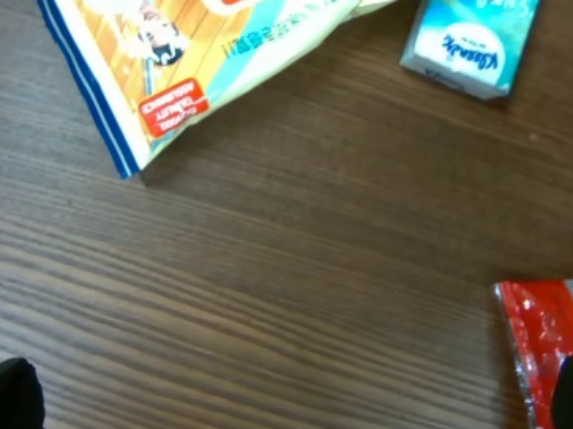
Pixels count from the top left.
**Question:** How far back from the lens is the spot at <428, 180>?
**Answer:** The depth of the spot at <428, 180> is 26.9cm.

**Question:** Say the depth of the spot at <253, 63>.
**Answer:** The spot at <253, 63> sits 22.2cm from the camera.

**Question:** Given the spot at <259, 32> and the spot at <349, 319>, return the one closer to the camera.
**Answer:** In this photo, of the spot at <259, 32> and the spot at <349, 319>, the one closer to the camera is the spot at <259, 32>.

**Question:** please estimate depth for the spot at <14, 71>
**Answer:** Judging by eye, the spot at <14, 71> is 25.0cm from the camera.

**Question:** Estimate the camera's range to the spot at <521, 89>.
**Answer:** The spot at <521, 89> has a depth from the camera of 27.2cm.

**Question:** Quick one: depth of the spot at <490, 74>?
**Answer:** Relative to the camera, the spot at <490, 74> sits at a depth of 24.3cm.

